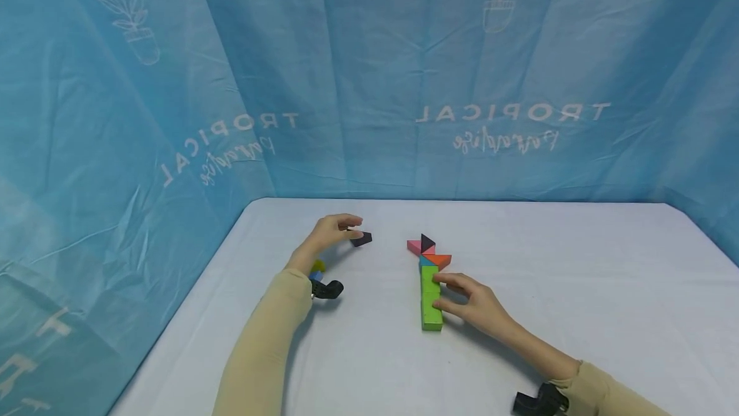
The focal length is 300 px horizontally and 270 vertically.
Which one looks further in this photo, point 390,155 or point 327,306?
point 390,155

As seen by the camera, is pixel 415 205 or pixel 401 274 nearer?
pixel 401 274

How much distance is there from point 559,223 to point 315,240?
538 mm

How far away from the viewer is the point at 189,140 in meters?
0.571

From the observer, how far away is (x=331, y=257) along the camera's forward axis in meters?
0.621

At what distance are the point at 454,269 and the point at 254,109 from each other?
545 millimetres

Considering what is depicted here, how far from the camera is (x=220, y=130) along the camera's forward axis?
24.74 inches

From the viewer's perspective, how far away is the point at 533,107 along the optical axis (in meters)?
0.611

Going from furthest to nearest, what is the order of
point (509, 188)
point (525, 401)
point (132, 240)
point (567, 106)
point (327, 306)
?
1. point (509, 188)
2. point (567, 106)
3. point (327, 306)
4. point (132, 240)
5. point (525, 401)

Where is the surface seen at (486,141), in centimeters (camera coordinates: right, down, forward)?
(26.0, -16.5, 67.4)

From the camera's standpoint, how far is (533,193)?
0.745 meters

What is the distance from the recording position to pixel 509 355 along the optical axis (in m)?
0.449

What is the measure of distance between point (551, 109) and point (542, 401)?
1.840 feet

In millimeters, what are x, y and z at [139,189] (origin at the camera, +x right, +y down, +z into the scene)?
(-335, -31, 445)

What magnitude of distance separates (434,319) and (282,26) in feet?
2.014

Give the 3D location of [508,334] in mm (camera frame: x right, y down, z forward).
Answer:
(191, 194, 412)

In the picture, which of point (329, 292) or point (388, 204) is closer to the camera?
point (329, 292)

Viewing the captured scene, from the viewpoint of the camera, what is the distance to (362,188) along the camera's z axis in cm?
77.4

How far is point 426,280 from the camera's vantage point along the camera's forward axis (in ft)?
1.746

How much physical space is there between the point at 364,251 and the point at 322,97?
1.196ft

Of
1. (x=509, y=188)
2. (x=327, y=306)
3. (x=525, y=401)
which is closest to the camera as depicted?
(x=525, y=401)

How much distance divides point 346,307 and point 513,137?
1.722 ft

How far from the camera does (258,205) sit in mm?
771
